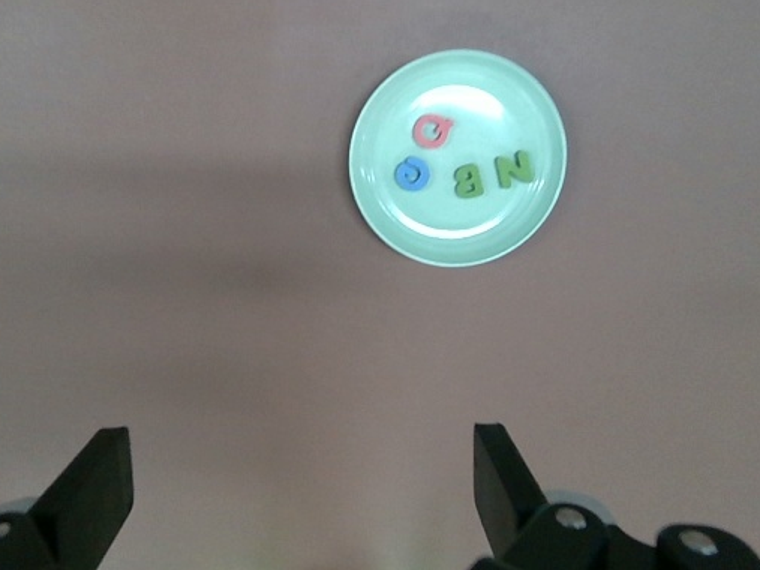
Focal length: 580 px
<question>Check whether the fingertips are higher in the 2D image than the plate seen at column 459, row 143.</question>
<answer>No</answer>
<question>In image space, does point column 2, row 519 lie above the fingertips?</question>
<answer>No</answer>
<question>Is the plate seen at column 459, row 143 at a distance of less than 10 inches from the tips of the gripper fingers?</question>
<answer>No</answer>
